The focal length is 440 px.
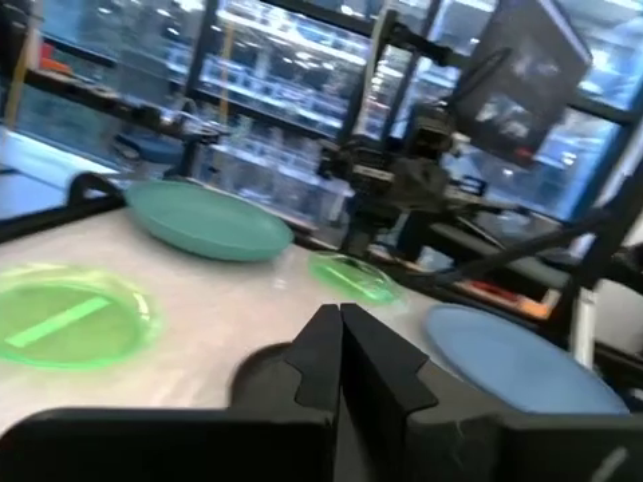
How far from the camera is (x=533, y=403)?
0.51m

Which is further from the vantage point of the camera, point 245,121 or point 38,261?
point 245,121

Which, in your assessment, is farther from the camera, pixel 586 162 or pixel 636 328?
pixel 586 162

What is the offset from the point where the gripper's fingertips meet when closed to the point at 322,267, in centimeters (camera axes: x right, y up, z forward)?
(-0.4, -2.1, 57.2)

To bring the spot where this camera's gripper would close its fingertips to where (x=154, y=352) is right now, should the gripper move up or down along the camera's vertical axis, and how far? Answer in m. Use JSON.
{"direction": "down", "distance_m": 0.079}

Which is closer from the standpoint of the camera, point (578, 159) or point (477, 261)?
point (477, 261)

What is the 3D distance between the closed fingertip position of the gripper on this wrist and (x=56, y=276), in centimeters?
41.4

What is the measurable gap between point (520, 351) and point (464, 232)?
491 mm

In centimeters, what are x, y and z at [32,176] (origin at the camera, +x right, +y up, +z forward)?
(-193.3, 43.5, 277.5)

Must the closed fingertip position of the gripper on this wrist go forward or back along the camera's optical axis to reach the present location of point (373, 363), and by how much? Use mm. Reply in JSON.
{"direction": "back", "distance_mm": 35}

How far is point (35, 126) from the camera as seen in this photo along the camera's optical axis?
10.305 feet

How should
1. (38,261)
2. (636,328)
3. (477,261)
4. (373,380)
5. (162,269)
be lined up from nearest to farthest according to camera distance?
(373,380) → (38,261) → (162,269) → (477,261) → (636,328)

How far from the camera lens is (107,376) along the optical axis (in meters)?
0.33

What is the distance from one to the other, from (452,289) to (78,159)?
3253mm

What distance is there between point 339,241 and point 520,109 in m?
0.65

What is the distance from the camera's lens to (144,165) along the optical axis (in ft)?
9.39

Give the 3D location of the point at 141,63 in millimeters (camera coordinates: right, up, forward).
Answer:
(-1333, 1311, 3125)

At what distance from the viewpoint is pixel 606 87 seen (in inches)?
115.67

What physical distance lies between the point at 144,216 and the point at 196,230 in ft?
0.34

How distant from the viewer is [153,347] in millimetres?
379

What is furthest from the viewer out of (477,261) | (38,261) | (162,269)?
(477,261)

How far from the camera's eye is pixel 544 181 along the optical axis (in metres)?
3.18

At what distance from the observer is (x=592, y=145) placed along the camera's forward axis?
3.08 m

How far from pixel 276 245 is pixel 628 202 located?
53.4 cm

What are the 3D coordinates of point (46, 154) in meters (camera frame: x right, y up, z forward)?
(-2.088, 0.655, 3.151)

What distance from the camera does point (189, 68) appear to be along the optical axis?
314.8 cm

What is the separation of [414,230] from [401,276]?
15.12 inches
